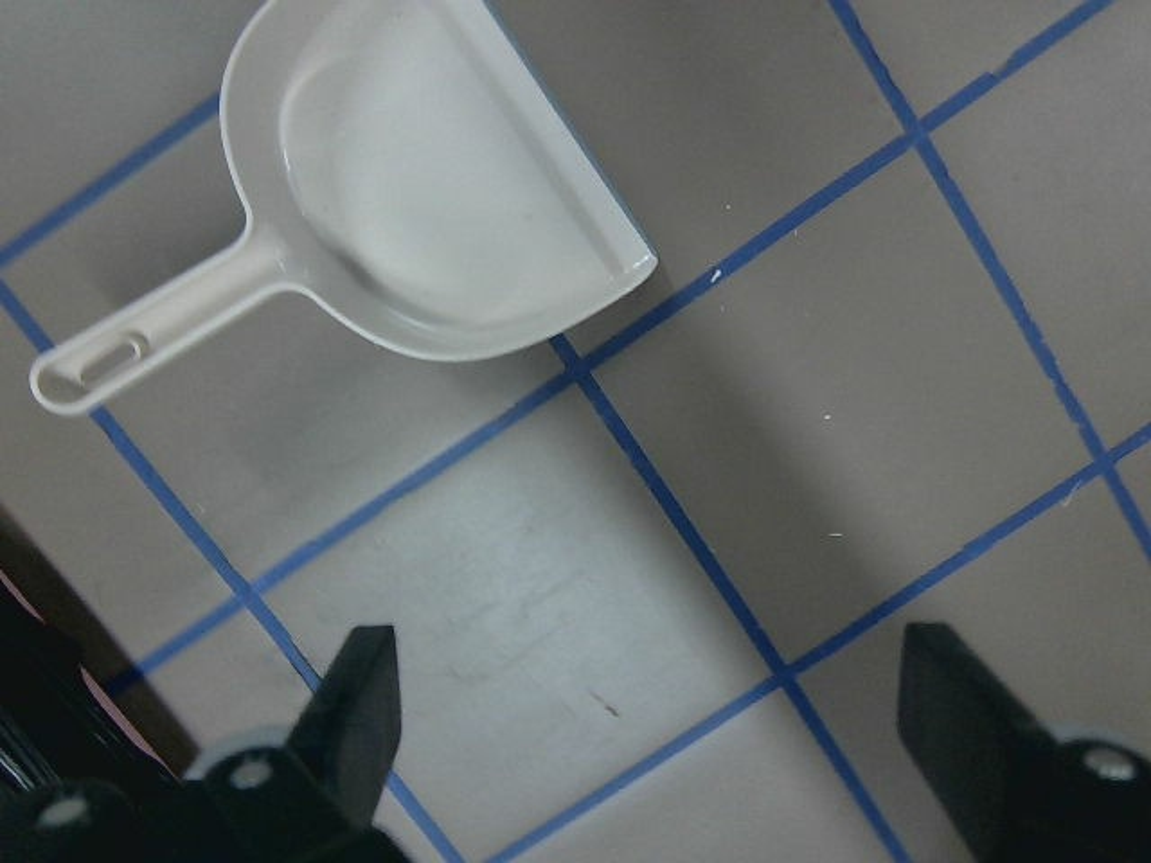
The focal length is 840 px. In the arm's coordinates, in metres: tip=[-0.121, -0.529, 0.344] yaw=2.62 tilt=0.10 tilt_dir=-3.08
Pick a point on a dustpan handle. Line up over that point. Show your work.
Dustpan handle: pixel (101, 360)
Spot straight below the gripper: (575, 407)
Error right in the picture ≈ -0.228 m
Error up in the picture ≈ 0.039 m
Picture right, in the arm's axes = (cos(yaw), sin(yaw)) = (cos(2.62), sin(2.62)) = (-0.867, 0.498)
Picture up, in the arm's axes = (-sin(yaw), cos(yaw)) = (-0.498, -0.867)
Move = error right · picture right + error up · picture up = -0.228 · (-0.867, 0.498) + 0.039 · (-0.498, -0.867) = (0.178, -0.147) m
Target = tip + move = (-0.121, -0.529) + (0.178, -0.147) = (0.057, -0.676) m
Length of the move = √(0.178² + (-0.147)²) = 0.231 m
Lined up to begin with (within 0.02 m)? 0.231 ≥ 0.02, so no
